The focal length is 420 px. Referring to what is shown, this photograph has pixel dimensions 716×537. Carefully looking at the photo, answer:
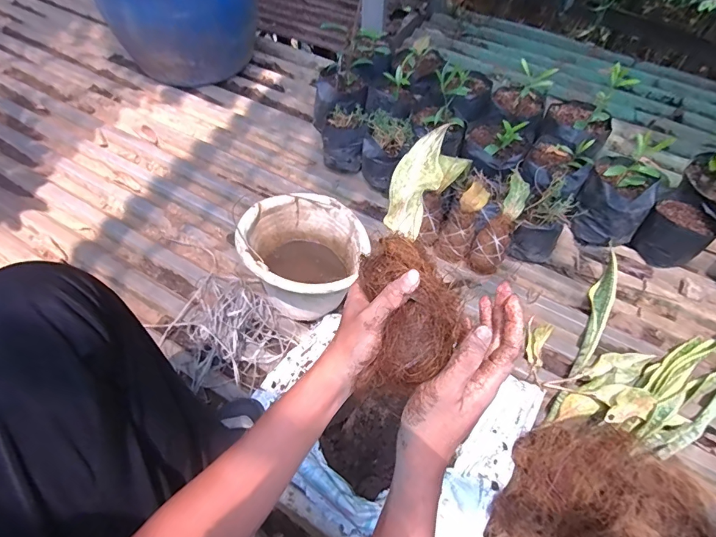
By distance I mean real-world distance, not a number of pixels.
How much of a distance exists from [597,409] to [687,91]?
1.173 meters

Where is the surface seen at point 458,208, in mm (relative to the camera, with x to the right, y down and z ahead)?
(216, -129, 895)

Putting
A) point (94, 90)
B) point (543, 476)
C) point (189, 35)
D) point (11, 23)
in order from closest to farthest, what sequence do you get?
point (543, 476) < point (189, 35) < point (94, 90) < point (11, 23)

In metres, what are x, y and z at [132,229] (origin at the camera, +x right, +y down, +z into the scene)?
(-0.541, -0.094, 0.995)

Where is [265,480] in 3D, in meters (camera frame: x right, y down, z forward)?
(-0.085, 0.195, 0.382)

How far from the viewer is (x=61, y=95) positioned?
50.14 inches

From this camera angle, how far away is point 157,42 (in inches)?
46.45

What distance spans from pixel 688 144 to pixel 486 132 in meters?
0.630

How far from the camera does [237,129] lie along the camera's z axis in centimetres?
123.7

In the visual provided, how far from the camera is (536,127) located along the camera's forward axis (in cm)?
100.7

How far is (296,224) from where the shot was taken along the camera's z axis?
88.0 centimetres

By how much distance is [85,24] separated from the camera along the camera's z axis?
155.2cm

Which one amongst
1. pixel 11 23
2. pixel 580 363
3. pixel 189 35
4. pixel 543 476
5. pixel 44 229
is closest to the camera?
pixel 543 476

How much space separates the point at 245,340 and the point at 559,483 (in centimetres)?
58.4

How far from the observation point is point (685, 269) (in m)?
0.955

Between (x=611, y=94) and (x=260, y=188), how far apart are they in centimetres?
115.4

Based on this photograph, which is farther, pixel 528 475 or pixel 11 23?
pixel 11 23

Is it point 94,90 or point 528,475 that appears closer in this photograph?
point 528,475

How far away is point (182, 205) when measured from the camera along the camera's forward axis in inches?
42.56

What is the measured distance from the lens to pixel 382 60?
1166 mm

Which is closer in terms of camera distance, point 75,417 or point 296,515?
point 75,417

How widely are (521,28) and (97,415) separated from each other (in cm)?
182.6

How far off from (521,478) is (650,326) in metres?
0.481
